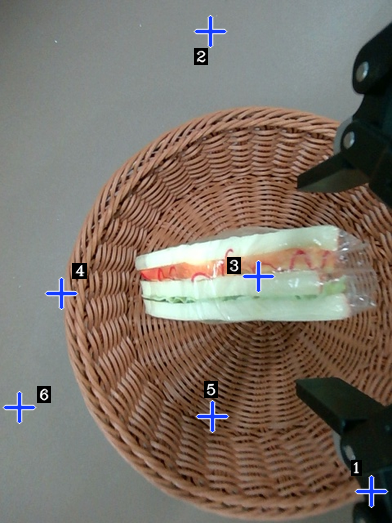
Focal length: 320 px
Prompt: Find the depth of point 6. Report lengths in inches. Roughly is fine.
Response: 10 in

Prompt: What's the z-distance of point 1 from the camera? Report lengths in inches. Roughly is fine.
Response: 4 in

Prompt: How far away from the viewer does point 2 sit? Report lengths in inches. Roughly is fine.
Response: 12 in

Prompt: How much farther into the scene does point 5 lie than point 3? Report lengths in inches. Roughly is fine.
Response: 4 in

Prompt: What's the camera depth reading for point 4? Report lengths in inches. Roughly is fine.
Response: 11 in

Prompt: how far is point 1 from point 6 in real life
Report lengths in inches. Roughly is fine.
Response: 10 in

